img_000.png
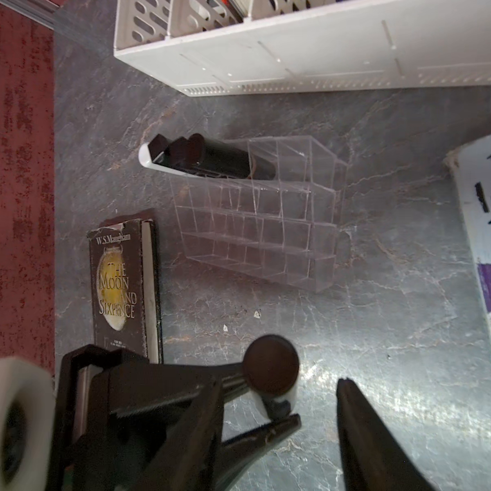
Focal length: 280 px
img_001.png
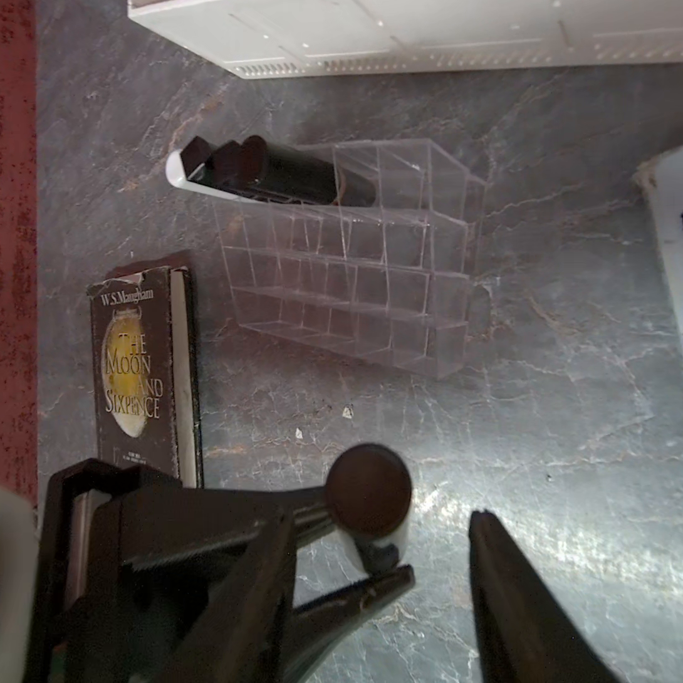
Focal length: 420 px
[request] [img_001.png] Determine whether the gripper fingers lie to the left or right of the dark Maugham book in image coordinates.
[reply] right
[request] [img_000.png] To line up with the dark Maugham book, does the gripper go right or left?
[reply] left
